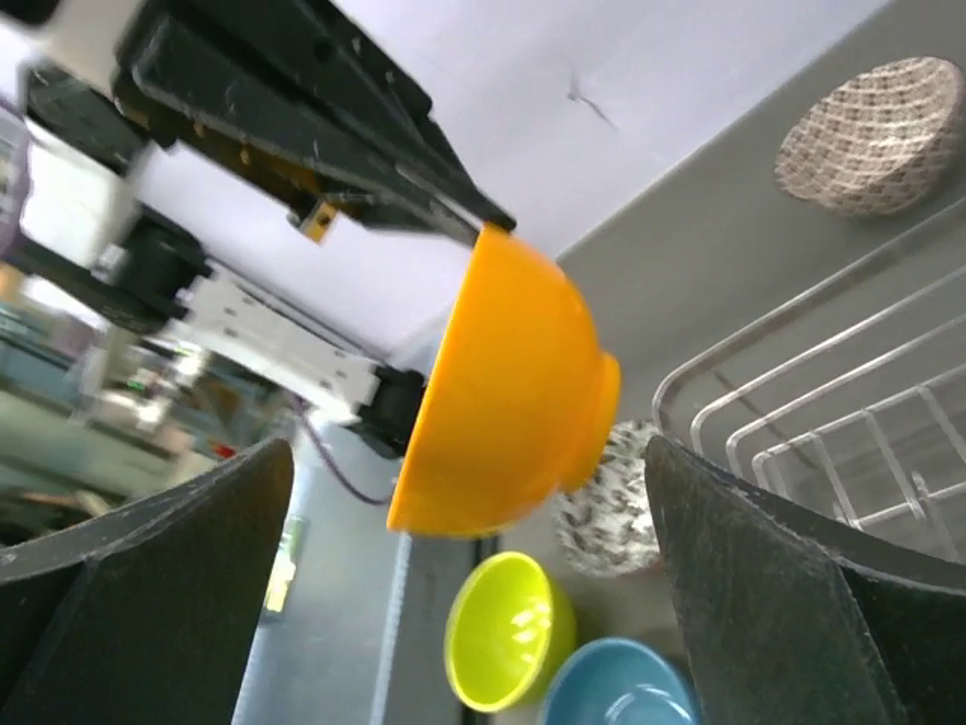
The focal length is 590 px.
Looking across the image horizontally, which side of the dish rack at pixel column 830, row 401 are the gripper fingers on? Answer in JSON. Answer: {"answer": "left"}
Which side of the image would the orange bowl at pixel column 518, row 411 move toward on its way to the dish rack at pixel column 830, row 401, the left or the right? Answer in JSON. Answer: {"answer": "right"}
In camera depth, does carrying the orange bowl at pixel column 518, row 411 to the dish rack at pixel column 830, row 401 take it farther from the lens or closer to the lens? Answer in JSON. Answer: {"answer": "farther"}
